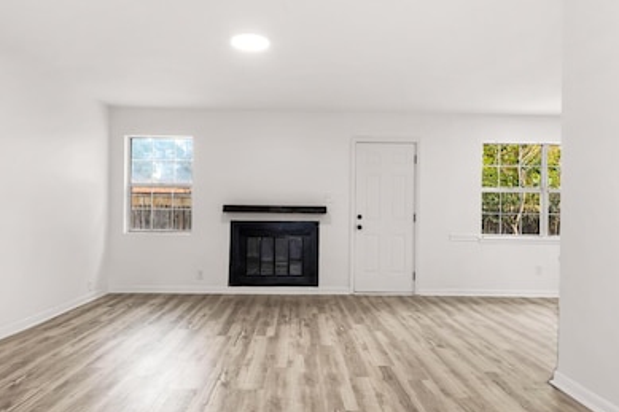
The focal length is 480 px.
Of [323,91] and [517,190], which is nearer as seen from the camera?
[323,91]

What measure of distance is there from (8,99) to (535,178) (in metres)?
6.52

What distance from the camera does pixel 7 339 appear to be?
3989 millimetres

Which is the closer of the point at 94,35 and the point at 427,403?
the point at 427,403

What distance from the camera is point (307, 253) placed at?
654 cm

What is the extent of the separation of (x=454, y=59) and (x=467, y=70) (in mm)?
407

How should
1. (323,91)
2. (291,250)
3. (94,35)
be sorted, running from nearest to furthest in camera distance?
(94,35) < (323,91) < (291,250)

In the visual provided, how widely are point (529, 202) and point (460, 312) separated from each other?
2357 millimetres

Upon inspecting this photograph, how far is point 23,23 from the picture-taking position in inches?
141

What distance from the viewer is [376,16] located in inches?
134

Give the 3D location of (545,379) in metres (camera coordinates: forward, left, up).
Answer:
(3.20, -1.58, -1.17)

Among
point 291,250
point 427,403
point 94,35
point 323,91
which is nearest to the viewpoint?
point 427,403

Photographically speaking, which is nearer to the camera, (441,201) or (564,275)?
(564,275)

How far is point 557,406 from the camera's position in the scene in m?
2.73

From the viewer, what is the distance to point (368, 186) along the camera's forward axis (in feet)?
22.0

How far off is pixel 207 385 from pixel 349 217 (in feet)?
13.1

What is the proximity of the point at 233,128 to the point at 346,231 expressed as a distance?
213 cm

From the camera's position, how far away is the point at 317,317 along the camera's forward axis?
5137mm

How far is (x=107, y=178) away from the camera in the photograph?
21.0 feet

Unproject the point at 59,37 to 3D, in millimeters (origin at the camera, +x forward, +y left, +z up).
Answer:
(3872, 2033, 1369)

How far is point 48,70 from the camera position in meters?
4.73

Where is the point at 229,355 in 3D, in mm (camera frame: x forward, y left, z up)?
(3645, 613, -1151)

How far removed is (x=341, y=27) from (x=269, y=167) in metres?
3.23
